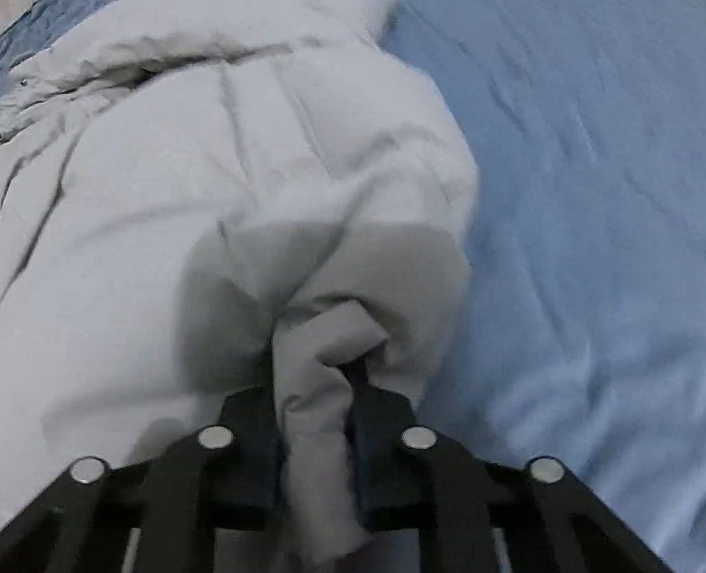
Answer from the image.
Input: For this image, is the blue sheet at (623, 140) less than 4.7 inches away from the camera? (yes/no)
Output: no
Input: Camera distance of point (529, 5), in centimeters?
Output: 38.3 centimeters
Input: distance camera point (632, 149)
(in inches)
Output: 8.7 inches
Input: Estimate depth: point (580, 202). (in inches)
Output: 8.2 inches
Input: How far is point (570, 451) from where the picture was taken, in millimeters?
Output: 134 millimeters
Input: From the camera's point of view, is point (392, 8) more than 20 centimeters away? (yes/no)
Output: yes
